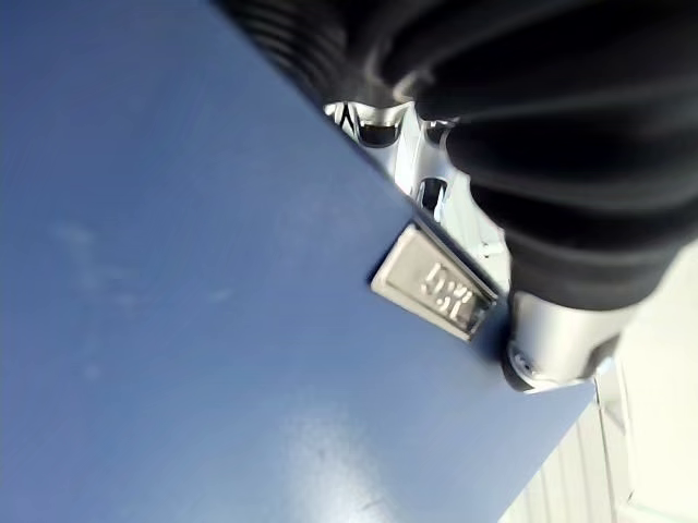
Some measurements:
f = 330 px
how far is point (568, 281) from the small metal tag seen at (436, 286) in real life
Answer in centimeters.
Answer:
3.0
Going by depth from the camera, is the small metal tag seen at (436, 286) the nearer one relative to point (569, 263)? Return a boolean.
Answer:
false
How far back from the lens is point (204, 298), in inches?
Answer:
2.5
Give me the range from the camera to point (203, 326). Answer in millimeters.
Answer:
65
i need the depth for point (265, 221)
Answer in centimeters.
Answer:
6.4
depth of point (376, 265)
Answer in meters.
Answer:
0.078
